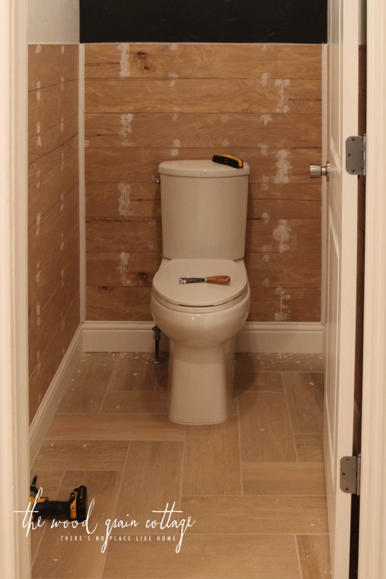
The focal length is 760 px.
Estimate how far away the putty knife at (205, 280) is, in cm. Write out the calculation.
Edges: (179, 280), (230, 280)
Actual size across the line of sight ~ 19.3 cm
Size in the image = 230 - 179 = 51 px
Depth = focal length * actual size / size in the image = 760 * 19.3 / 51 = 287.6 cm
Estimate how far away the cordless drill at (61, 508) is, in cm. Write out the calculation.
Edges: (29, 499), (87, 499)
Actual size across the line of sight ~ 16.8 cm
Size in the image = 87 - 29 = 58 px
Depth = focal length * actual size / size in the image = 760 * 16.8 / 58 = 220.1 cm
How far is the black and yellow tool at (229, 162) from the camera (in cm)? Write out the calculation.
Edges: (212, 157), (243, 165)
Actual size across the line of sight ~ 13.5 cm
Size in the image = sqrt((243 - 212)**2 + (165 - 157)**2) = 32 px
Depth = focal length * actual size / size in the image = 760 * 13.5 / 32 = 320.6 cm
